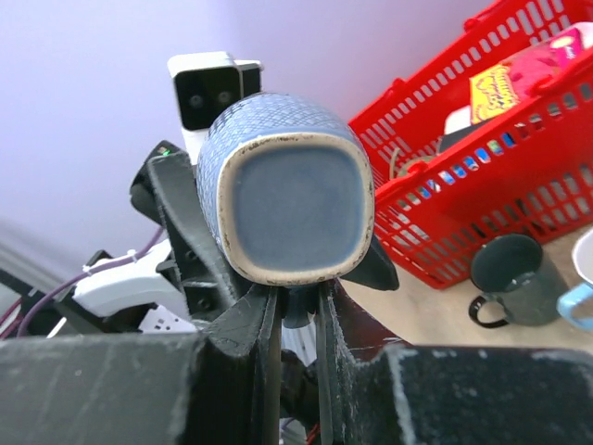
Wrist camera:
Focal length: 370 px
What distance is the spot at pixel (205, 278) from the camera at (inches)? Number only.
8.4
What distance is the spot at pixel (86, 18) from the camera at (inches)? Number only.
23.7
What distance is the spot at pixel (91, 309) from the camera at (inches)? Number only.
18.2
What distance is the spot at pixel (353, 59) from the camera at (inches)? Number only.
27.5
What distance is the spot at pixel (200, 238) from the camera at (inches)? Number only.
7.4
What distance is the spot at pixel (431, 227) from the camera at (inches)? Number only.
19.9
